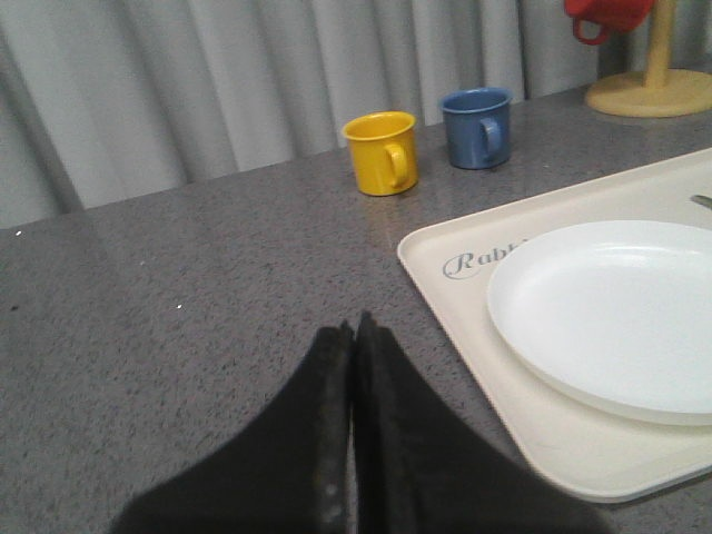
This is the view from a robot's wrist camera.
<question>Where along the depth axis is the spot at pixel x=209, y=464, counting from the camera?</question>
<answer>6.7 centimeters</answer>
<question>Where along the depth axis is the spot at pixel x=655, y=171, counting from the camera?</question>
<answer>49.1 centimeters</answer>
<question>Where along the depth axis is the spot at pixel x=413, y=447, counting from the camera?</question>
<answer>7.2 centimeters</answer>
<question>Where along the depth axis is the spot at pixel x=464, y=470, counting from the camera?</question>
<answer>6.8 centimeters</answer>
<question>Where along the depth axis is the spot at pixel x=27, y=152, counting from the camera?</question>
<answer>63.6 centimeters</answer>
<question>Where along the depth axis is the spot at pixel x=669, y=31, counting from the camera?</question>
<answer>62.5 centimeters</answer>
